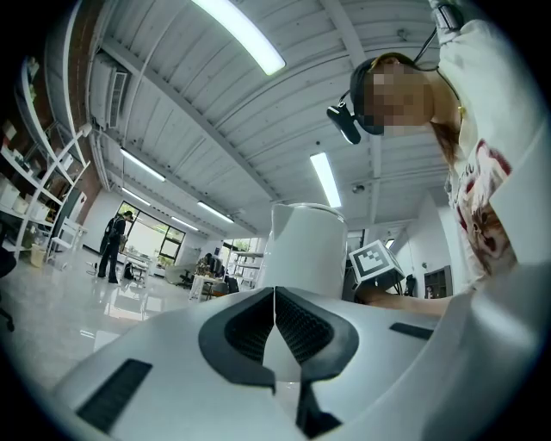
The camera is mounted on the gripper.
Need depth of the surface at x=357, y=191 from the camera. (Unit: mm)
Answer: 2706 millimetres.
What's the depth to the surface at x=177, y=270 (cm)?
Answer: 661.6 centimetres.
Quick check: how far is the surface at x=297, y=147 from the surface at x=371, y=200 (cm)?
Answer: 290.0 centimetres.
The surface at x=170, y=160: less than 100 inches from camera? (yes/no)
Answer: No.
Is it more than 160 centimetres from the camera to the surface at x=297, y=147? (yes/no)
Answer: Yes.
